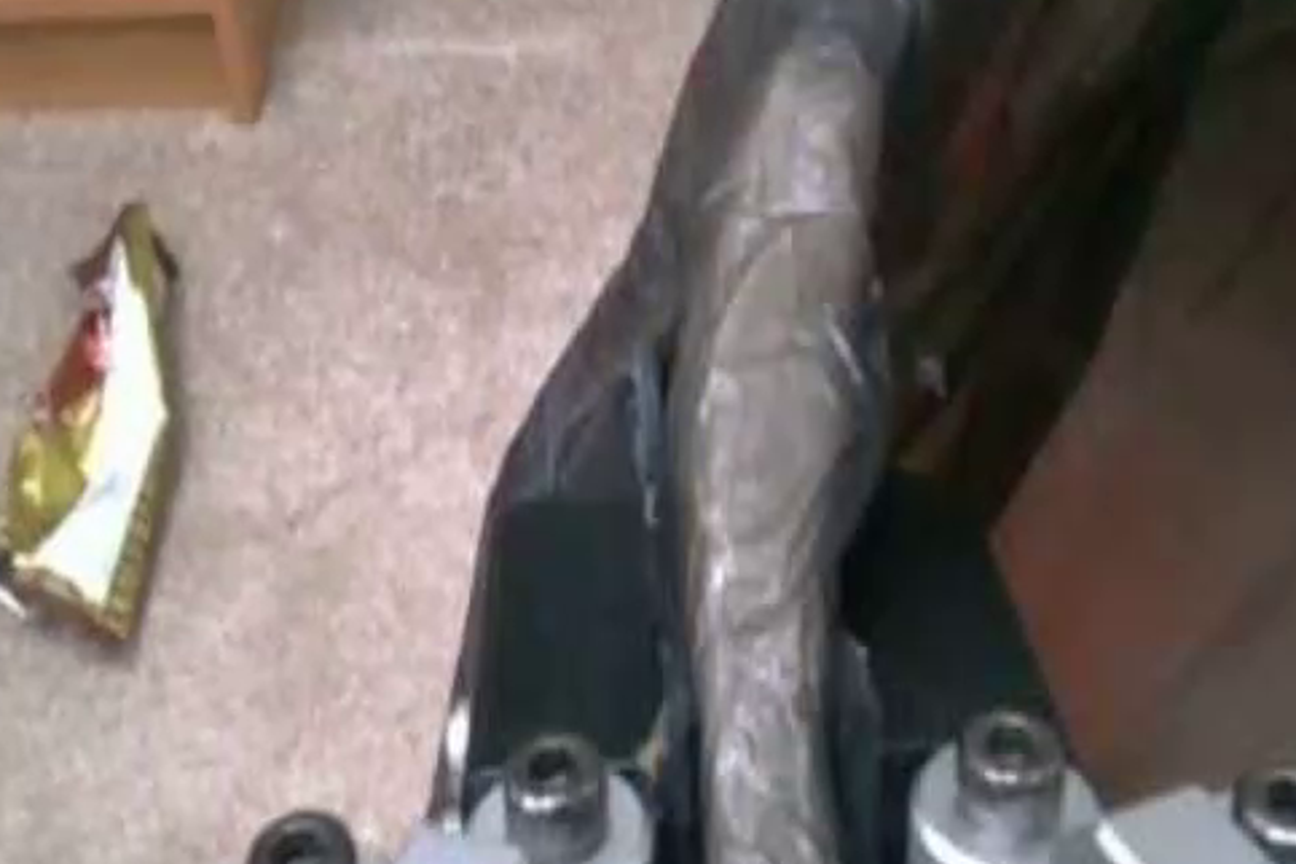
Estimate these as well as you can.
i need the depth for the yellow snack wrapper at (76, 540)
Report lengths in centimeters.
about 59.0 cm
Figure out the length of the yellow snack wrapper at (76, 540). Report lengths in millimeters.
about 180 mm
